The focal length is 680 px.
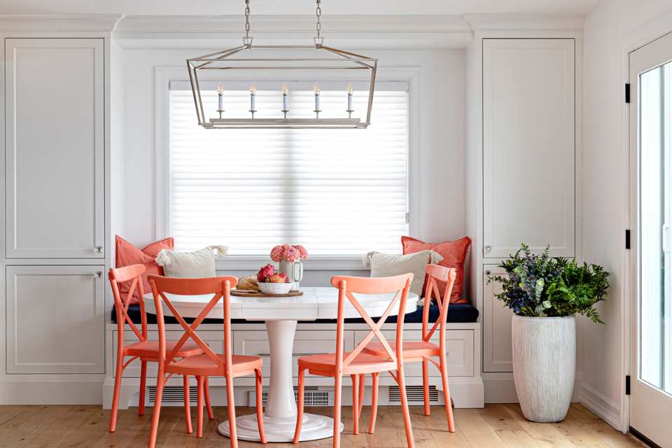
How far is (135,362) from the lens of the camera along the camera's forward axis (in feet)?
13.8

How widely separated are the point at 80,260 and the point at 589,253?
10.5 ft

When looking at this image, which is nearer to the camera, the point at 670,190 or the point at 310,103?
the point at 670,190

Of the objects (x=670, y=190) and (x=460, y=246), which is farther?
(x=460, y=246)

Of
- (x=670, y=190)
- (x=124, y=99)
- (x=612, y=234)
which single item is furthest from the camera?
(x=124, y=99)

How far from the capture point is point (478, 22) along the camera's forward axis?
4.33 meters

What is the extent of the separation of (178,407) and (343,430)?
1.17 metres

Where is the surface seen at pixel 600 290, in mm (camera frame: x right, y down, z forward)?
(1477, 374, 3795)

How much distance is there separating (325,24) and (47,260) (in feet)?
7.61

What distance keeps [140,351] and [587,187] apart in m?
2.84

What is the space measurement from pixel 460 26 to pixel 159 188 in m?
2.29

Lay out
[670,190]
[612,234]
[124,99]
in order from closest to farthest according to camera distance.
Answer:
[670,190] → [612,234] → [124,99]

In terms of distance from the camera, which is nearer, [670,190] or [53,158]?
[670,190]

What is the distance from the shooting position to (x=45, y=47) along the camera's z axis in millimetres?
4312

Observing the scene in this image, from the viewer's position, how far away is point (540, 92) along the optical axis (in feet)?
14.3

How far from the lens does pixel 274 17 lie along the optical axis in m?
4.34

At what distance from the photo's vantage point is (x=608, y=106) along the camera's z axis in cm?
388

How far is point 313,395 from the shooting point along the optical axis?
4.18 m

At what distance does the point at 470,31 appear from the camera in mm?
4395

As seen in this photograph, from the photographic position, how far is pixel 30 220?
4.30 m

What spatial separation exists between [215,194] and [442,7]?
197 cm

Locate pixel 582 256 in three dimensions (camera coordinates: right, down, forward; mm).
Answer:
(1570, 207, 4320)

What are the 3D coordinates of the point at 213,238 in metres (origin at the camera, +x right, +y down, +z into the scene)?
(-0.86, 0.10, 4.77)
